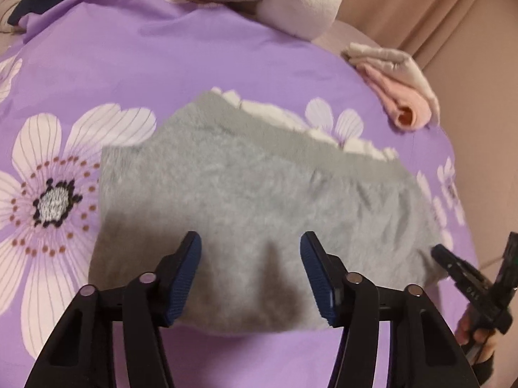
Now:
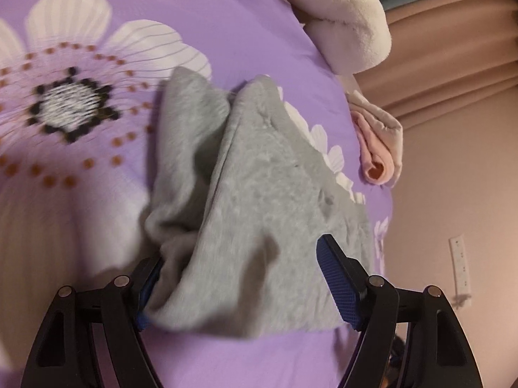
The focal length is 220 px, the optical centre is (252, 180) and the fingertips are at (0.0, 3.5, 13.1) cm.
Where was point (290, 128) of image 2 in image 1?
[251, 125]
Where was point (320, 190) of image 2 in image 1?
[312, 172]
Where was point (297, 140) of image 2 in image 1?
[265, 133]
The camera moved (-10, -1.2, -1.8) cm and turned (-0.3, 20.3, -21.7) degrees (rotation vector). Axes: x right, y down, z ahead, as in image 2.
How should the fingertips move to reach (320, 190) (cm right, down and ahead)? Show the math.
Match in image 1: (312, 172)
Lens distortion: small
Without the rotation = (312, 172) rotated by (0.3, -20.3, 21.7) degrees = (233, 179)
Disparity in x = 233 - 320 = -87 px
Pixels from centre = 233 - 252 = -19 px
Depth = (focal length · move right - pixels from centre · move ahead) / disparity = (220 · (-10) - (-19) · (-1.8)) / (-87) = (-2200 - 34.2) / (-87) = -2234.2 / (-87) = 25.7 cm
Right of the camera ≈ 8.2 cm
Down from the camera ≈ 1.3 cm
From the fingertips = (right, down, depth) - fingertips = (8.2, 1.3, 25.7) - (0.0, 3.5, 13.1) = (8.2, -2.2, 12.6) cm
Is that point where the fingertips would close? no
